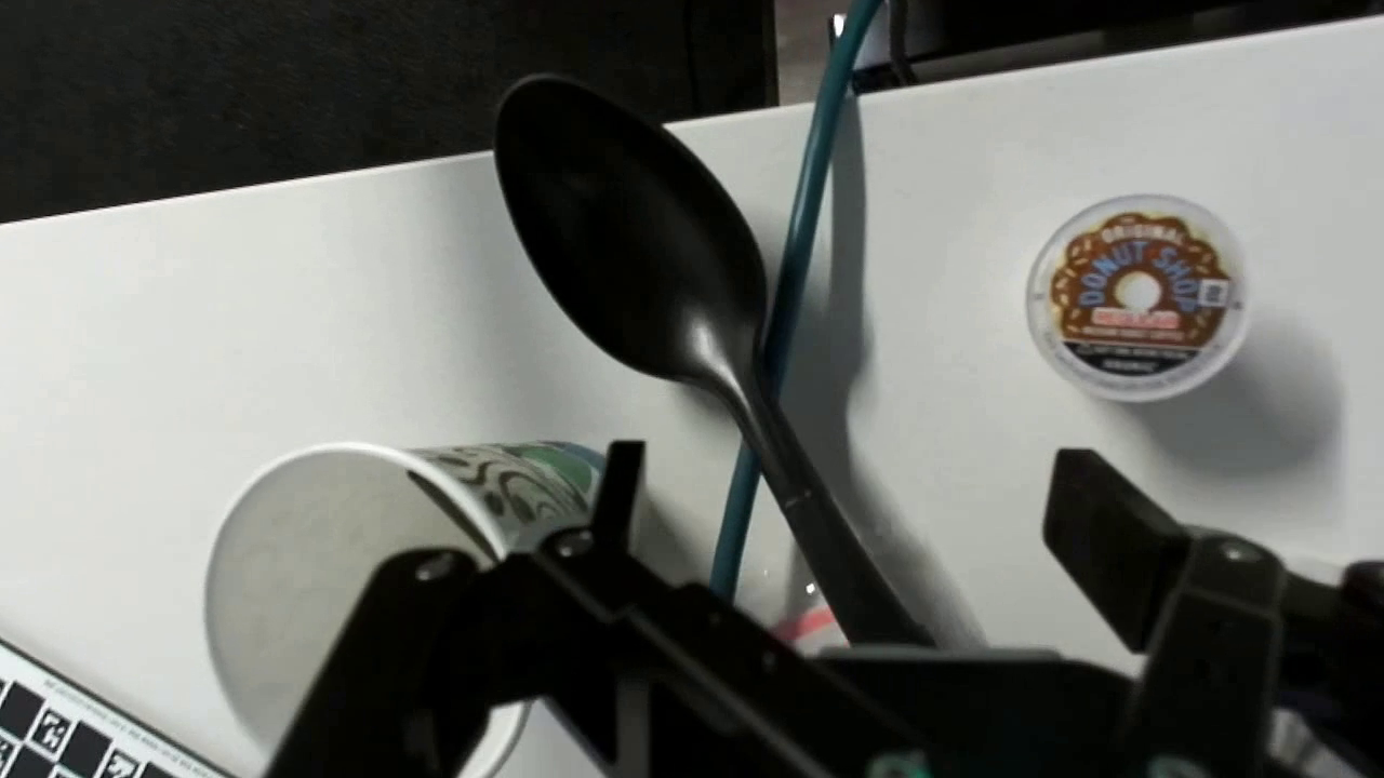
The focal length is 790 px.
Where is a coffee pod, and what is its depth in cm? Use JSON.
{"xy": [1136, 279], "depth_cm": 19.3}
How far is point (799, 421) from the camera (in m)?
0.266
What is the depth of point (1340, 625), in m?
0.110
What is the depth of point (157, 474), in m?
0.343
